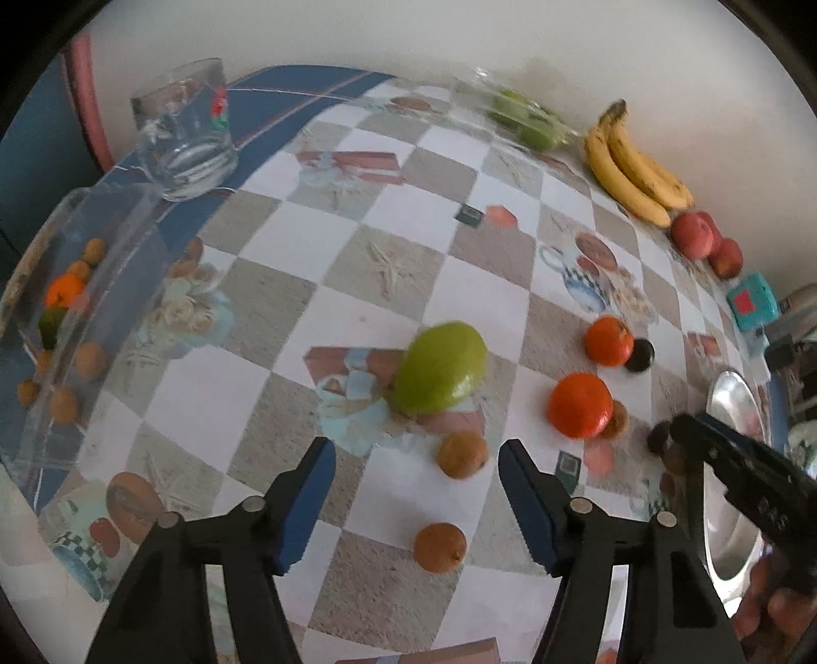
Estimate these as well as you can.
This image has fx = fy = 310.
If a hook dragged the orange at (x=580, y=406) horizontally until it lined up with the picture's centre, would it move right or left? Left.
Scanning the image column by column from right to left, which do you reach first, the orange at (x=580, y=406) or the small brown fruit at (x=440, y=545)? The orange.
